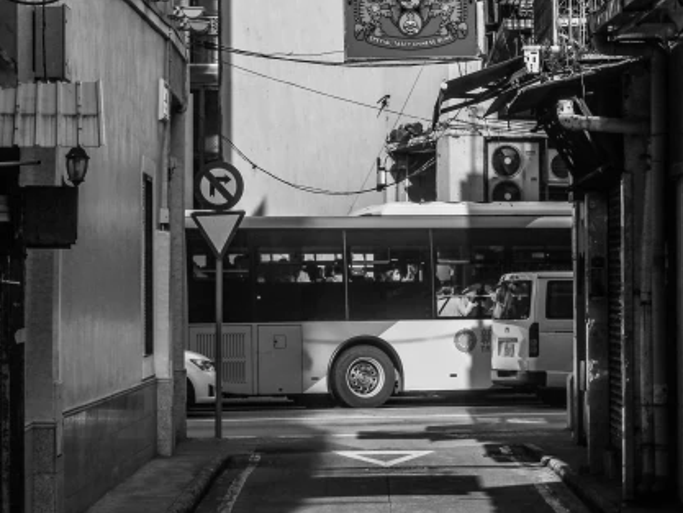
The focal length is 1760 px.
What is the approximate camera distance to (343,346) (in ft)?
93.9

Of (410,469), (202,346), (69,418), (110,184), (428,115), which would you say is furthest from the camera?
(428,115)

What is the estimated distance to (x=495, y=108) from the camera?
18803 mm

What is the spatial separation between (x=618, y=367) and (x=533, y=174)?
18624mm

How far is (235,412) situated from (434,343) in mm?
3422

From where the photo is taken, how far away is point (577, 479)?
17.0 m

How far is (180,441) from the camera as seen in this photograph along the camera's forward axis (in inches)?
846

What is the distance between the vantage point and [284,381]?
93.5 feet

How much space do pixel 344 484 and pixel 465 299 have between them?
11.4 metres

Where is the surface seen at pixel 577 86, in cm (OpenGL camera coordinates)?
(217, 157, -1609)

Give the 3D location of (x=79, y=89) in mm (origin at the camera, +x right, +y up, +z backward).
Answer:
(-1672, 1067, -11267)

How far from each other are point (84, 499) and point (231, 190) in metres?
9.01

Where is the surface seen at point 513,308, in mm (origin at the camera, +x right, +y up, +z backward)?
(2653, -810, -27101)

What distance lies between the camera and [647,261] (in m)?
15.4

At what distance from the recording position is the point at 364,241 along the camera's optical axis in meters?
28.9

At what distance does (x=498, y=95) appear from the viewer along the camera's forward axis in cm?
1839

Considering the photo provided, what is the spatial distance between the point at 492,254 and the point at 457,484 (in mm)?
11820

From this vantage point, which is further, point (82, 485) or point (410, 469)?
point (410, 469)

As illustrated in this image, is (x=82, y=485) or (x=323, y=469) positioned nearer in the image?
(x=82, y=485)

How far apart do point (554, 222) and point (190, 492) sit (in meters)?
14.5

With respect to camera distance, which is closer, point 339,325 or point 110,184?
point 110,184

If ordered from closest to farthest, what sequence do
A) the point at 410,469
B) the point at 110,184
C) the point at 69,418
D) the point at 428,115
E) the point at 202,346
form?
1. the point at 69,418
2. the point at 110,184
3. the point at 410,469
4. the point at 202,346
5. the point at 428,115

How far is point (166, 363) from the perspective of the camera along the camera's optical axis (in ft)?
66.9
